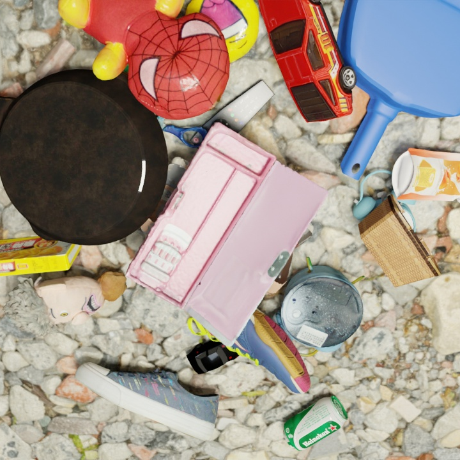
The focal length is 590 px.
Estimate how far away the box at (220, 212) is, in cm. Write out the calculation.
Edges: (266, 153), (178, 304)
Actual span ≈ 23.9 cm
Span in pixels = √((266 - 178)² + (304 - 153)²) = 175 px
Distance from the camera = focal length · actual span / span in pixels = 590 · 23.9 / 175 = 80.6 cm
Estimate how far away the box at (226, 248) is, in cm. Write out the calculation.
Edges: (273, 155), (179, 308)
Actual span ≈ 22.6 cm
Span in pixels = √((273 - 179)² + (308 - 155)²) = 180 px
Distance from the camera = focal length · actual span / span in pixels = 590 · 22.6 / 180 = 74.1 cm
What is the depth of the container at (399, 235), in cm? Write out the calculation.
Edges: (388, 195), (439, 275)
Actual span ≈ 12.5 cm
Span in pixels = √((439 - 388)² + (275 - 195)²) = 95 px
Distance from the camera = focal length · actual span / span in pixels = 590 · 12.5 / 95 = 77.6 cm
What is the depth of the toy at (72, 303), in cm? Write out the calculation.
Edges: (4, 305), (120, 296)
Actual span ≈ 16.8 cm
Span in pixels = √((120 - 4)² + (305 - 296)²) = 116 px
Distance from the camera = focal length · actual span / span in pixels = 590 · 16.8 / 116 = 85.4 cm
